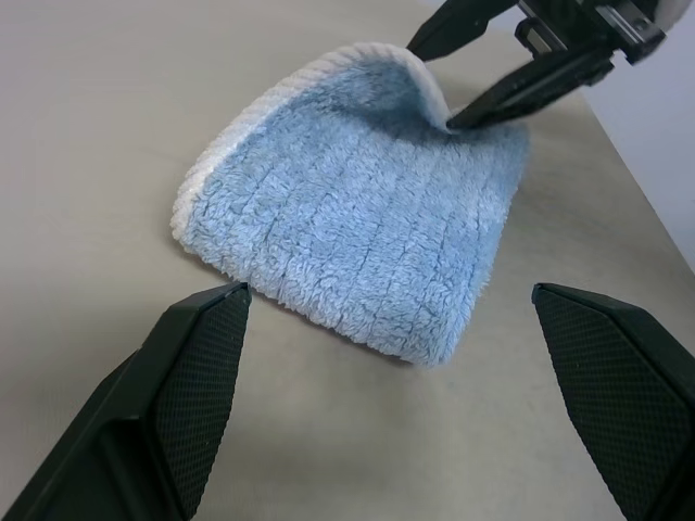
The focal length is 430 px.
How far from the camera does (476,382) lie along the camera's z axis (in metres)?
0.15

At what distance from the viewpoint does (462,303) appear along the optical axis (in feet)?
0.51

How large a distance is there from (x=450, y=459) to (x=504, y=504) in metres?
0.02

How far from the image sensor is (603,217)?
23.8 cm

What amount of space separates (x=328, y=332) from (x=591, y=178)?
0.695 feet

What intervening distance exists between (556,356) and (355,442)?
63mm

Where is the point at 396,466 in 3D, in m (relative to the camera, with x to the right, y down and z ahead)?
(0.014, 0.060, 0.125)

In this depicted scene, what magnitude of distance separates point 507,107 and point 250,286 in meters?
0.14

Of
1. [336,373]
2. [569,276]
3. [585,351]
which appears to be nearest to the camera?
[585,351]

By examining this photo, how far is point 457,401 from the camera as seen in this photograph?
142mm

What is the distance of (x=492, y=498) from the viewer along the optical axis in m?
0.12

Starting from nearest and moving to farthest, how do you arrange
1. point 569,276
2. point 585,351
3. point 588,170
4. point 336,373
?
point 585,351, point 336,373, point 569,276, point 588,170

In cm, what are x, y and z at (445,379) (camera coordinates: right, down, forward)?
(3.3, 4.0, 14.6)

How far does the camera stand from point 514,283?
0.18 metres

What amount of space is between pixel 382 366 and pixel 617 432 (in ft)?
0.26

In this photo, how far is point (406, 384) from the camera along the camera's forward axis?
0.14 m

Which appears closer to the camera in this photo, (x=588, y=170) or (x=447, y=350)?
(x=447, y=350)

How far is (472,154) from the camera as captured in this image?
0.22m

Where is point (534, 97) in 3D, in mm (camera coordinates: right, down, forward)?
(82, -73, 187)

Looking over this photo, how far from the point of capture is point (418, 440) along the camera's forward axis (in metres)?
0.13

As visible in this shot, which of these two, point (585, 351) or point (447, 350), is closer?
point (585, 351)

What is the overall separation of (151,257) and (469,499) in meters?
0.13

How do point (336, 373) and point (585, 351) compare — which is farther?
point (336, 373)
